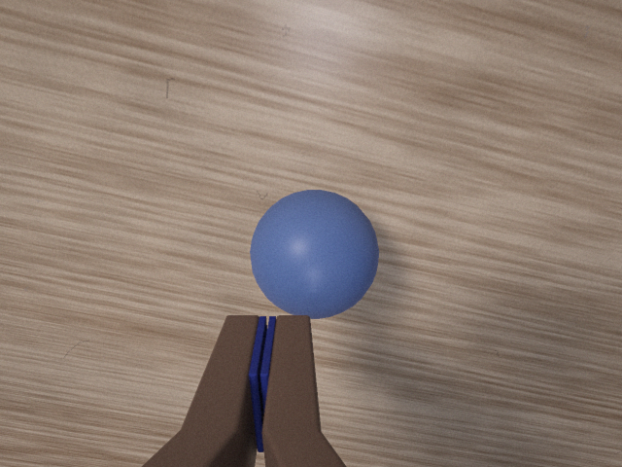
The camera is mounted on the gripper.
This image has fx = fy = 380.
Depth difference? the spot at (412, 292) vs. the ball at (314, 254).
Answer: Around 5 cm, I think.
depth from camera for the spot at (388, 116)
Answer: About 11 cm.
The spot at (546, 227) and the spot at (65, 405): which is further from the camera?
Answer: The spot at (65, 405), by depth.
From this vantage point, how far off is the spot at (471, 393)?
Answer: 17 cm, roughly.
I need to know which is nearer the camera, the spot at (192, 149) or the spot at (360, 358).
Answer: It's the spot at (192, 149).
